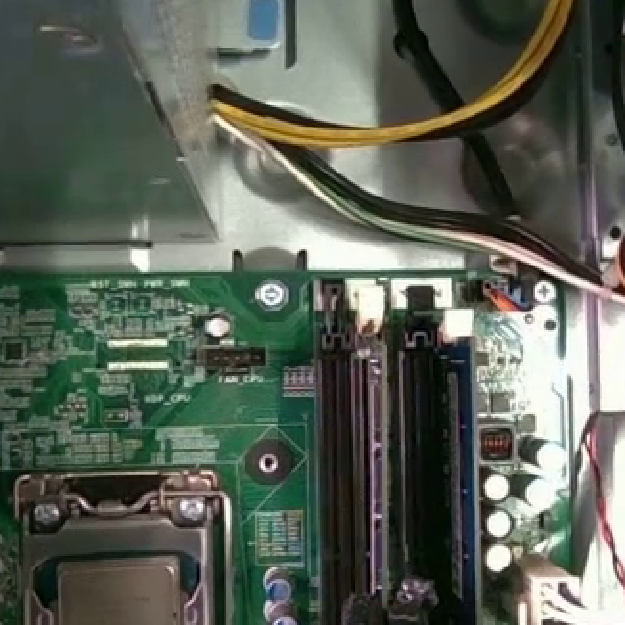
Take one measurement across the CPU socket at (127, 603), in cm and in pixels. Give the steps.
Actual size ≈ 5.0 cm
Edge pixels: (26, 608), (231, 599)
Size in the image = √((231 - 26)² + (608 - 599)²) = 205 px
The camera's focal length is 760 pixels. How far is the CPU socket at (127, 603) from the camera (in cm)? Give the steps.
Depth = focal length · actual size / size in the image = 760 · 5.0 / 205 = 18.5 cm
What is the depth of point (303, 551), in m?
0.197
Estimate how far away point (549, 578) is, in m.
0.182
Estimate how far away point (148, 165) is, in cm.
11.6
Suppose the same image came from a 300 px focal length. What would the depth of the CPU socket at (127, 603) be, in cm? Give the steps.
Depth = focal length · actual size / size in the image = 300 · 5.0 / 205 = 7.3 cm
